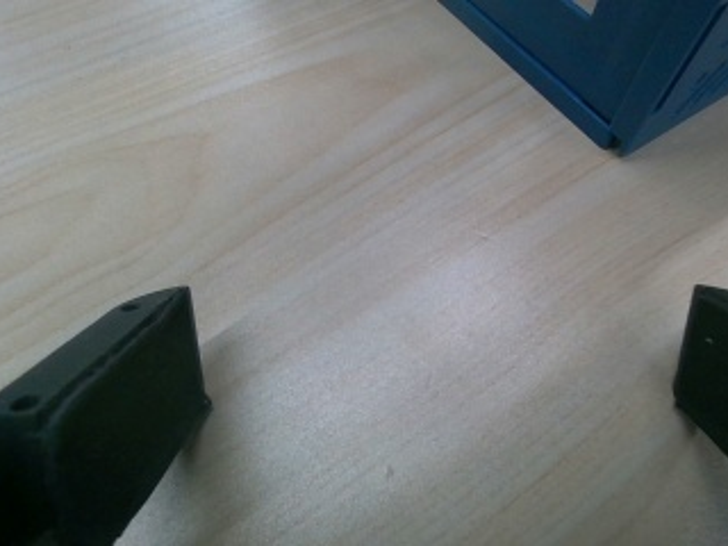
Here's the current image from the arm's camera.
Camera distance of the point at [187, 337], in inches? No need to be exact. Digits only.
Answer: 3
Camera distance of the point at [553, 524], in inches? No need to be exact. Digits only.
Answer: 3
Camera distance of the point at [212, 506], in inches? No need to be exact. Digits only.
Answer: 4
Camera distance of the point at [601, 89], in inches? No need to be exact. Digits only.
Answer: 4
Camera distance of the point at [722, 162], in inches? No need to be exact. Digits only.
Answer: 5
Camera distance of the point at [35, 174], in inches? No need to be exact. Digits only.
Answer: 5
